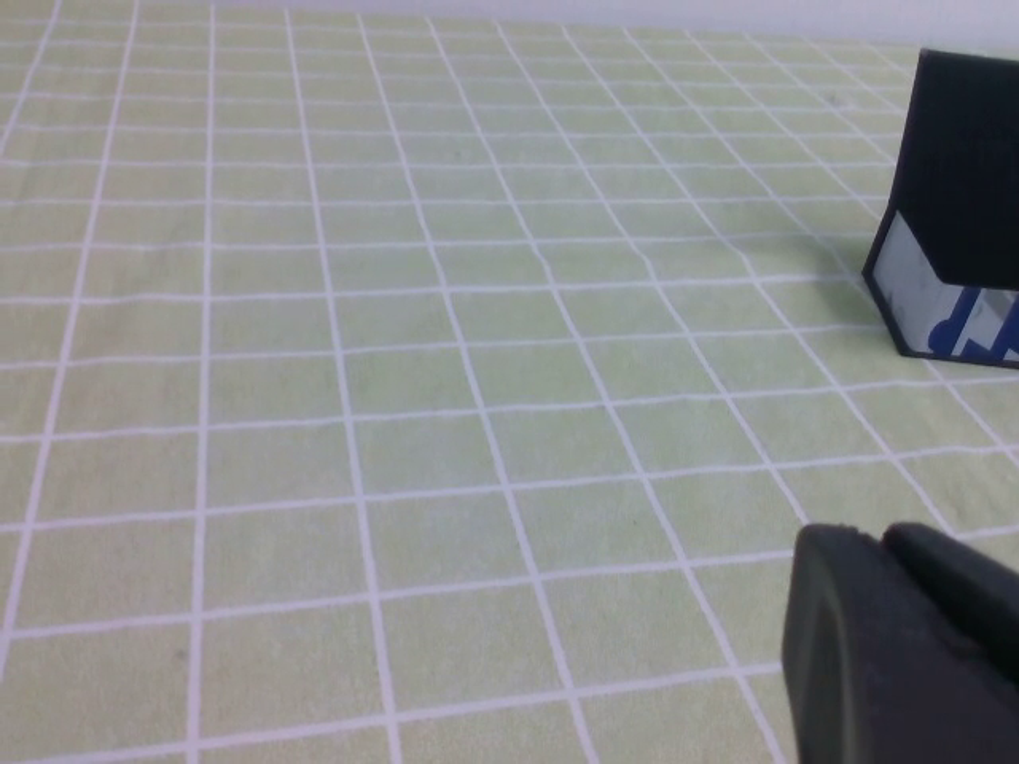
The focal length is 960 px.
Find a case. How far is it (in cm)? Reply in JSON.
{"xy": [954, 239], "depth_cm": 42.2}
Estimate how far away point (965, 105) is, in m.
0.416
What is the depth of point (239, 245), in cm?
43.2
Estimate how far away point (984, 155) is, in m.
0.418
